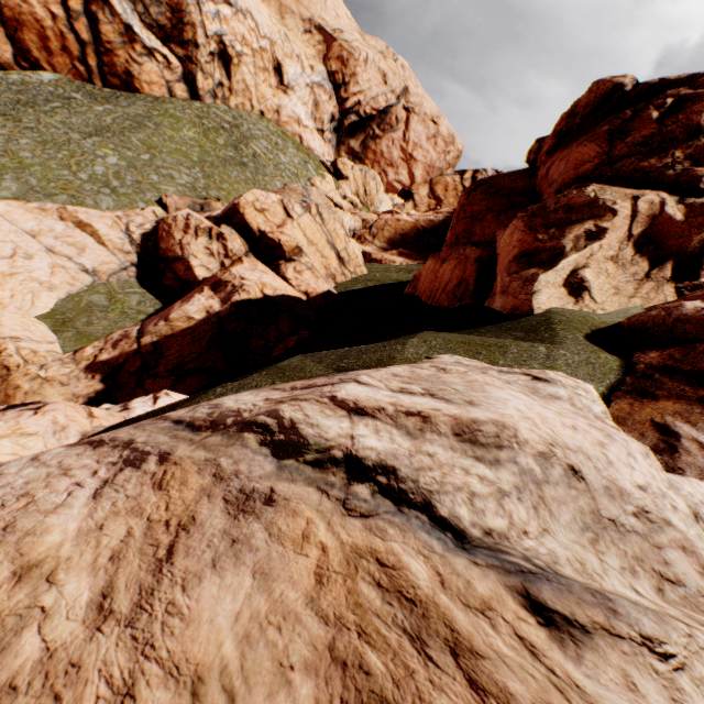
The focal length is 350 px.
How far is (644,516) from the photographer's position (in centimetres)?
196

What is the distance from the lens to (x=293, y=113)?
4900 cm

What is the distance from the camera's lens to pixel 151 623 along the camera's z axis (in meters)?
1.18

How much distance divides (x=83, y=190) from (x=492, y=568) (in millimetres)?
31374

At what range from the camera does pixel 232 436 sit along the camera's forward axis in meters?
2.40

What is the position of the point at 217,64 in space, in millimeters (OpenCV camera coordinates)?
(-15133, -32304, 39531)

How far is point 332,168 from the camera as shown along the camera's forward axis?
166ft

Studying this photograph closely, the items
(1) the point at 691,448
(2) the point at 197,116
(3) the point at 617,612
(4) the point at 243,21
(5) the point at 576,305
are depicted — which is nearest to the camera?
(3) the point at 617,612

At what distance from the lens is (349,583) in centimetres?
139

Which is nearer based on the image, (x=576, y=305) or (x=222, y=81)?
(x=576, y=305)

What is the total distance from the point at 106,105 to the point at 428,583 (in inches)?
1811

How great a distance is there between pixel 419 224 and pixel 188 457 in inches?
1548

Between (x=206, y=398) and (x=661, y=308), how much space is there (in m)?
7.18

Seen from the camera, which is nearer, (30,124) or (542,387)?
(542,387)

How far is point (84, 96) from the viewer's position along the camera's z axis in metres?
33.4

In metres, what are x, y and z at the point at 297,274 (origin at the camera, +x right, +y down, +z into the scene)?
(-3.56, -5.06, 22.98)

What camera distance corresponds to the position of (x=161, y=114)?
34344mm

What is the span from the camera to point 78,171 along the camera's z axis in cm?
2508

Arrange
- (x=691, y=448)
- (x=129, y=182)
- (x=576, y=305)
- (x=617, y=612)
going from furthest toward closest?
1. (x=129, y=182)
2. (x=576, y=305)
3. (x=691, y=448)
4. (x=617, y=612)

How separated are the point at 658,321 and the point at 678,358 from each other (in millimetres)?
741

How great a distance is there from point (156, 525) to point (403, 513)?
1.19m

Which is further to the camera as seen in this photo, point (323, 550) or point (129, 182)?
point (129, 182)

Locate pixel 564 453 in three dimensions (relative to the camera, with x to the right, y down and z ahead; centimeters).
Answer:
(127, 61, 210)
